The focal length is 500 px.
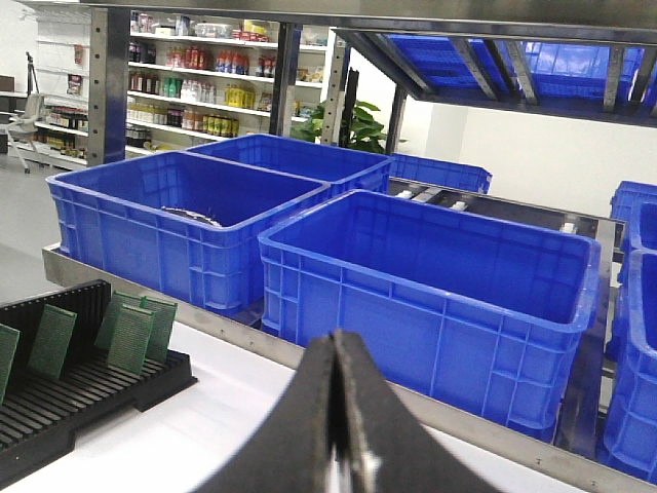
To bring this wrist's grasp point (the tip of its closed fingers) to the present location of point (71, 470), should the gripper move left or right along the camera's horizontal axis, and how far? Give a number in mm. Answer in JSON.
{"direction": "left", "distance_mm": 246}

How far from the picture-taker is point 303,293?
0.695m

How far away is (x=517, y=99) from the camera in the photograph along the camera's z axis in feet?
7.357

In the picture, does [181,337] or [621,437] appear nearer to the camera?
[621,437]

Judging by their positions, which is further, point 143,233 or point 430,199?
point 430,199

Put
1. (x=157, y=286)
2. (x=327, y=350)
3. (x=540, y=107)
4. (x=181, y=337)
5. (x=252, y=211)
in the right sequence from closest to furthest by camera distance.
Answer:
(x=327, y=350) → (x=181, y=337) → (x=157, y=286) → (x=252, y=211) → (x=540, y=107)

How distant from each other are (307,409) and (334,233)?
0.825 m

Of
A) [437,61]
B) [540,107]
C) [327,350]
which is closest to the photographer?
[327,350]

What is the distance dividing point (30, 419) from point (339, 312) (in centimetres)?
36.2

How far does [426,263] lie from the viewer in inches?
36.22

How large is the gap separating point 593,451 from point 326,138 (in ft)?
4.769

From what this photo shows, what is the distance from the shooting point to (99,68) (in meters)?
1.006

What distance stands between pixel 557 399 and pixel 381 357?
211mm

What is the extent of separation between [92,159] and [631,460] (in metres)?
1.048

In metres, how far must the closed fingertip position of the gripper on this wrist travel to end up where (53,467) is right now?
0.495

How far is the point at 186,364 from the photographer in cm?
64.8

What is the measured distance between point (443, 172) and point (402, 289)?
1.708 metres

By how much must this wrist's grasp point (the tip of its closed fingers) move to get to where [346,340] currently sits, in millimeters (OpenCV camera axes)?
(2, -9, -8)

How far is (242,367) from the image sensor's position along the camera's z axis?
71.4cm

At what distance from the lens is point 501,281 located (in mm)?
862

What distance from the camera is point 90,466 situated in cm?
49.7

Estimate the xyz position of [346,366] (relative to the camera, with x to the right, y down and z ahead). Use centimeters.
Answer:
(0.4, 2.5, 9.6)

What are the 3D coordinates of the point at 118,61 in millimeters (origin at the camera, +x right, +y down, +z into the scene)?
(-413, -347, 1018)

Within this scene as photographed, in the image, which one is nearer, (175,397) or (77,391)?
(77,391)

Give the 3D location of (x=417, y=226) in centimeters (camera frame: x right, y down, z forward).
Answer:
(16.6, -1.5, 91.3)

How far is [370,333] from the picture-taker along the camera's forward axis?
2.169 feet

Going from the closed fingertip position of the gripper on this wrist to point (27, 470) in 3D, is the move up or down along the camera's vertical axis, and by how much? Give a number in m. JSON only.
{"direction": "down", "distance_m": 0.187}
